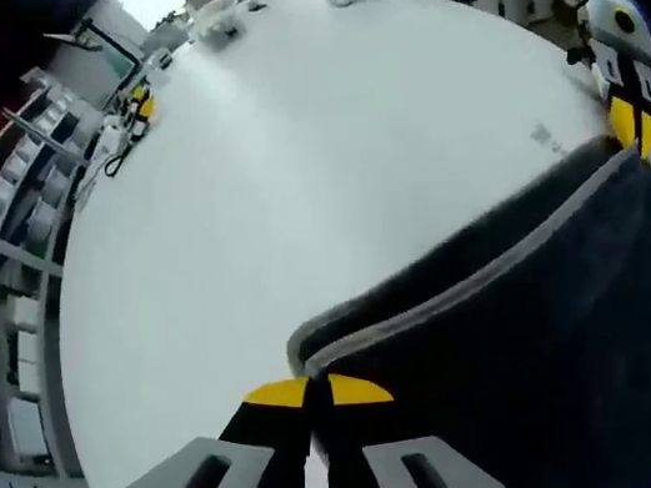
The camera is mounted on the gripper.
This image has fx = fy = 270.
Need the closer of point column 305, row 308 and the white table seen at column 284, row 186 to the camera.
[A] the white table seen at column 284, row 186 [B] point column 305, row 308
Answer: [B]
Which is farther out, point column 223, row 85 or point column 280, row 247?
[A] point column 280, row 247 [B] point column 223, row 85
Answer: [B]
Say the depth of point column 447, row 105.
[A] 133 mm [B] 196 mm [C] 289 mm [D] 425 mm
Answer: [B]
